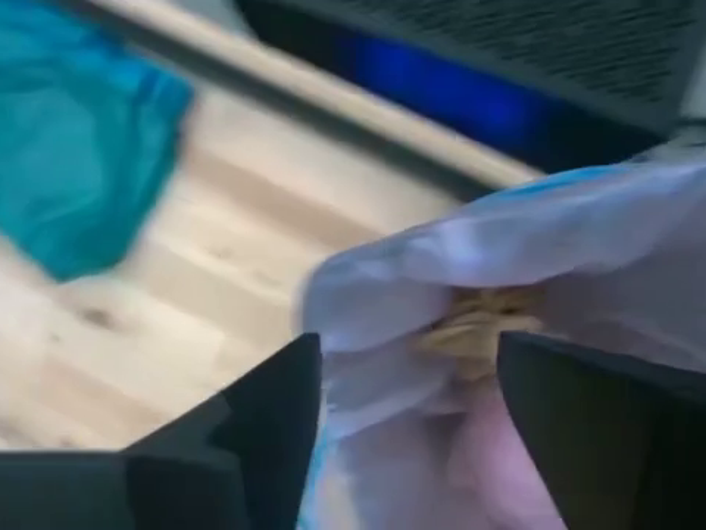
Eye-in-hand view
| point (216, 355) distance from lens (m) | 0.408 |
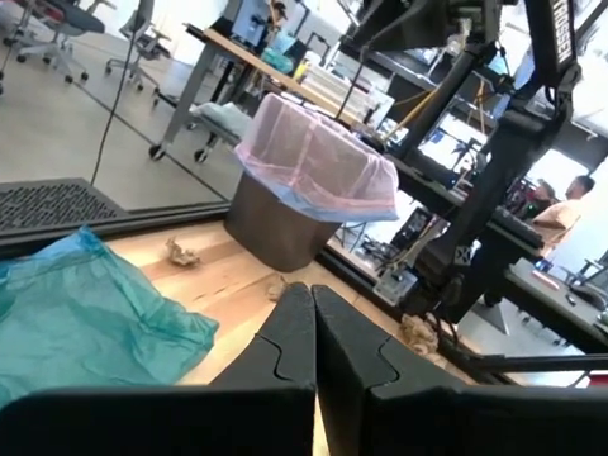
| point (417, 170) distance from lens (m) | 1.263 |
